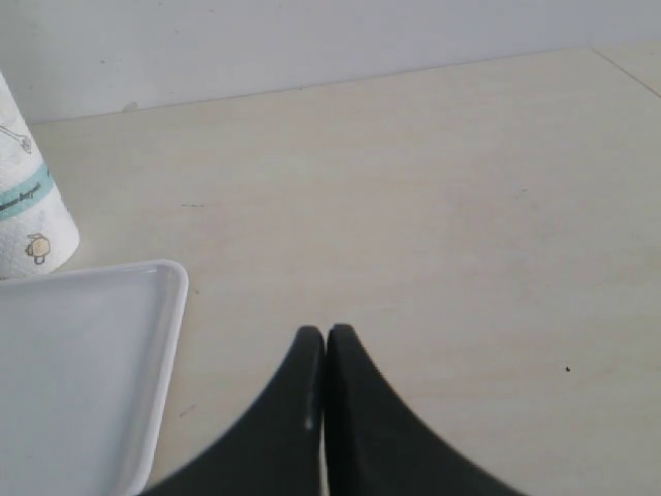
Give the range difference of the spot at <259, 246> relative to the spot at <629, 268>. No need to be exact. The gap is 64 millimetres.
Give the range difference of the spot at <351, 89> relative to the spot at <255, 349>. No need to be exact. The gap is 311 millimetres.
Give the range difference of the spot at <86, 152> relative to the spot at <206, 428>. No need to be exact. The gap is 295 millimetres.
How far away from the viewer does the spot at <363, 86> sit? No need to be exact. It's roughly 644 millimetres from the lens.
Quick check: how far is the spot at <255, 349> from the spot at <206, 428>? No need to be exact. 57 millimetres
